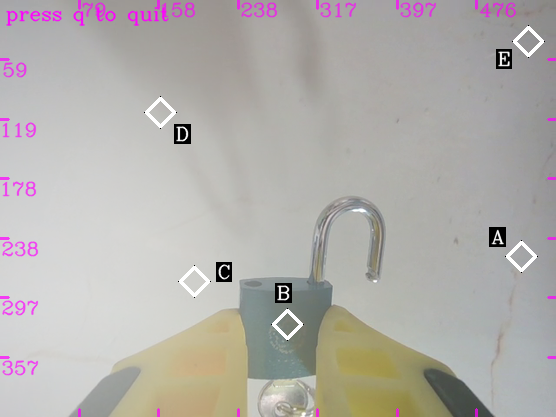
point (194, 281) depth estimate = 115 millimeters
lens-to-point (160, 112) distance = 102 millimeters
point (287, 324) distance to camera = 86 millimeters
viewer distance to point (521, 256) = 107 millimeters
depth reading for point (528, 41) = 92 millimeters
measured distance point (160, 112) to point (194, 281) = 55 millimeters
